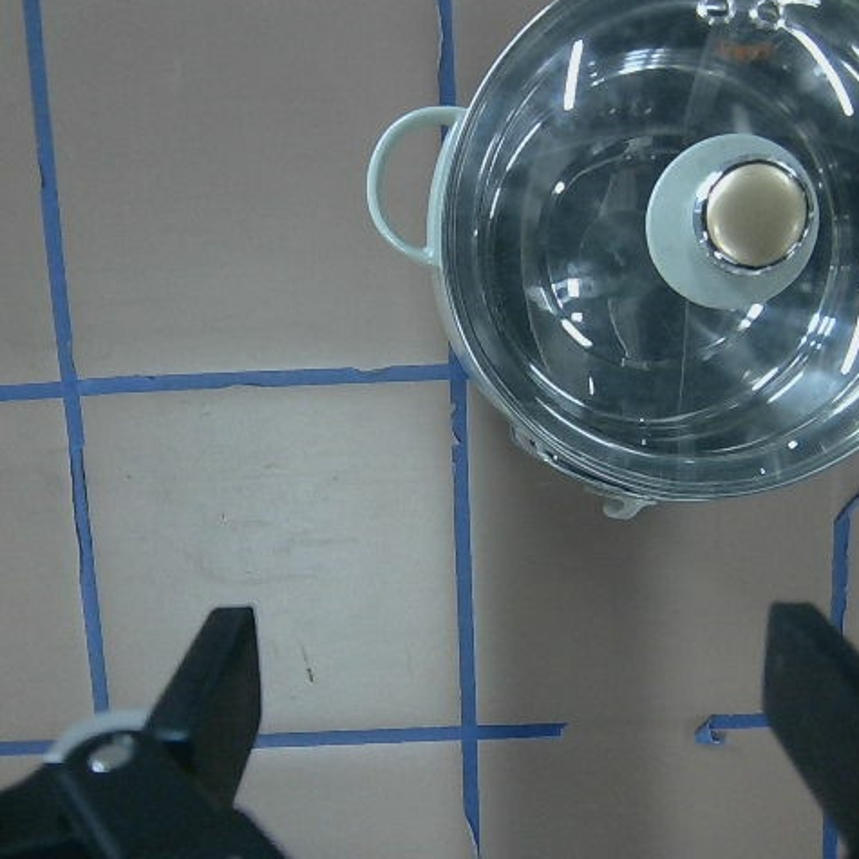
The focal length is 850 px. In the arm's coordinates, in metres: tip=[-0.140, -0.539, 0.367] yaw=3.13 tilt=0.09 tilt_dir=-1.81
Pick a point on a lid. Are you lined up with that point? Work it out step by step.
Lid: at (713, 216)
Spot straight below the gripper: (469, 415)
Gap right in the image ≈ 0.088 m
Gap up in the image ≈ 0.095 m
Image right, in the arm's axes = (cos(yaw), sin(yaw)) = (cos(3.13), sin(3.13)) = (-1.000, 0.012)
Image up, in the arm's axes = (-sin(yaw), cos(yaw)) = (-0.012, -1.000)
Move = gap right · image right + gap up · image up = 0.088 · (-1.000, 0.012) + 0.095 · (-0.012, -1.000) = (-0.089, -0.094) m
Goal = tip + move = (-0.140, -0.539) + (-0.089, -0.094) = (-0.229, -0.633) m
Distance to move = √((-0.089)² + (-0.094)²) = 0.129 m
Lined up (within 0.02 m)? 0.129 ≥ 0.02, so no
